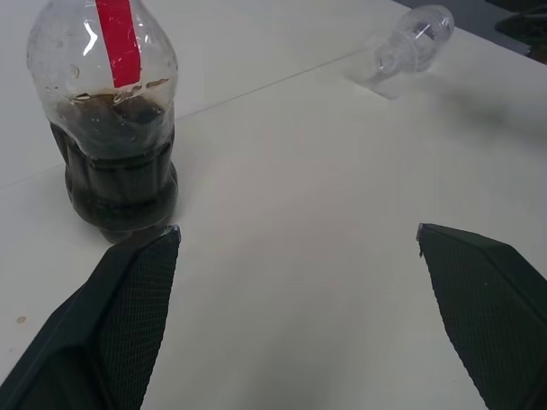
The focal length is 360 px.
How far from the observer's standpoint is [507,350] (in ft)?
0.22

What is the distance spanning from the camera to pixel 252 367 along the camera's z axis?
16.8 centimetres

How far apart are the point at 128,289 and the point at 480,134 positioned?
402mm

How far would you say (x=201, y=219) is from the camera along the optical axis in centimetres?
22.7

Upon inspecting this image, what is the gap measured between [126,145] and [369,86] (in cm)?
31.0

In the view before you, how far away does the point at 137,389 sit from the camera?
0.231 feet

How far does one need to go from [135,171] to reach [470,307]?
152 millimetres

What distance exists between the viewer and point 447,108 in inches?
15.65

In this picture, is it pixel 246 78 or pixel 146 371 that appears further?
pixel 246 78

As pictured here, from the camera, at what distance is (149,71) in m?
0.16

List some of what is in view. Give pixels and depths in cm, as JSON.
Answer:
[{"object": "bottle", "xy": [109, 120], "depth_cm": 15.4}, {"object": "drink", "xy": [119, 180], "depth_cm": 17.3}]

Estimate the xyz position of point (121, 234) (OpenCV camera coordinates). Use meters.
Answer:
(-0.086, 0.017, 0.200)

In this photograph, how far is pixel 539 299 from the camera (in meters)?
0.06

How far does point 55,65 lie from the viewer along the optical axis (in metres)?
0.14

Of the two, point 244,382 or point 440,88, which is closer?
point 244,382

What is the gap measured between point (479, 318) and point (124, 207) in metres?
0.17

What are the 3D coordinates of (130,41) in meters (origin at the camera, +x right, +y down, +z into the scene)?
(-0.060, -0.068, 0.146)

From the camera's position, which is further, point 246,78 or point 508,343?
point 246,78
